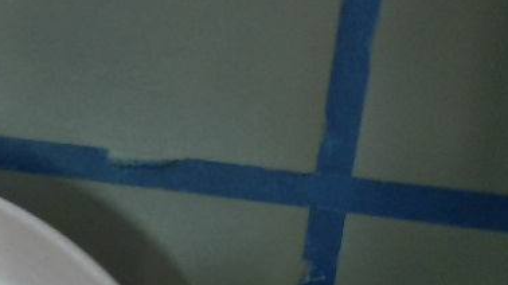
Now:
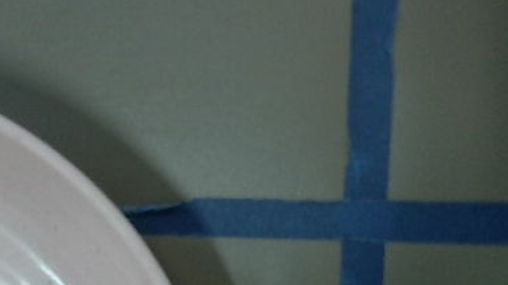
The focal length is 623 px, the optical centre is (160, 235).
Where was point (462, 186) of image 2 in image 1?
[416, 171]
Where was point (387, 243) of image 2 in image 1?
[348, 214]
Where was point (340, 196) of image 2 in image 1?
[312, 169]
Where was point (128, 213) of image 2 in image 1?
[126, 165]
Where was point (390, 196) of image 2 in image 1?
[354, 174]
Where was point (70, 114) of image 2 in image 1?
[84, 72]
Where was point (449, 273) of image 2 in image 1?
[396, 244]
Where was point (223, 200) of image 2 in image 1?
[212, 163]
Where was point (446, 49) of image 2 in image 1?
[415, 52]
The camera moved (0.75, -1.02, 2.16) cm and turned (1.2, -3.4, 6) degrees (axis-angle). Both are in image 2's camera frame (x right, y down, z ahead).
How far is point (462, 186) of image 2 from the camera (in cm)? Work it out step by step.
Match in image 1: (416, 171)
Lens distortion: small
Corrected for the turn = (416, 171) rotated by (-1.2, 3.4, -6) degrees = (452, 154)
Disparity in y = 154 - 186 = -32 px
Pixels from centre = 154 - 235 = -81 px
Depth = (focal length × move down - pixels from centre × move ahead) / disparity = (623 × (-1.02) - (-81) × 2.16) / (-32) = (-635.46 - (-174.96)) / (-32) = -460.5 / (-32) = 14.4 cm
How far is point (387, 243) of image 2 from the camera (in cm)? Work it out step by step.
Match in image 1: (348, 214)
Lens distortion: small
Corrected for the turn = (348, 214) rotated by (-1.2, 3.4, -6) degrees = (386, 205)
Disparity in y = 205 - 243 = -38 px
Pixels from centre = 205 - 235 = -30 px
Depth = (focal length × move down - pixels from centre × move ahead) / disparity = (623 × (-1.02) - (-30) × 2.16) / (-38) = (-635.46 - (-64.8)) / (-38) = -570.66 / (-38) = 15.0 cm
